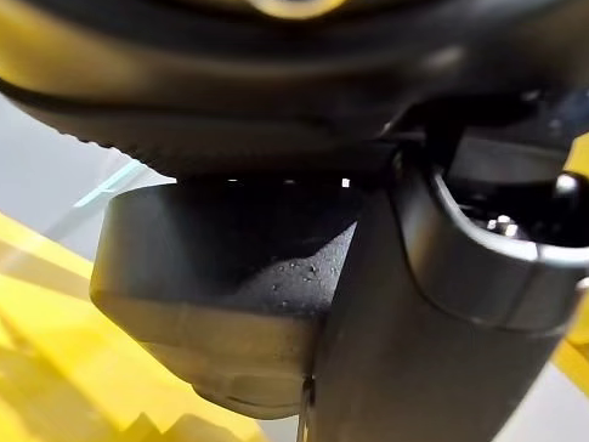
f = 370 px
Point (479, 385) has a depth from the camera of 7.4 centimeters.
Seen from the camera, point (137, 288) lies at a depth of 9.4 centimeters.
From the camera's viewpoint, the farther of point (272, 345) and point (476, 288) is point (272, 345).
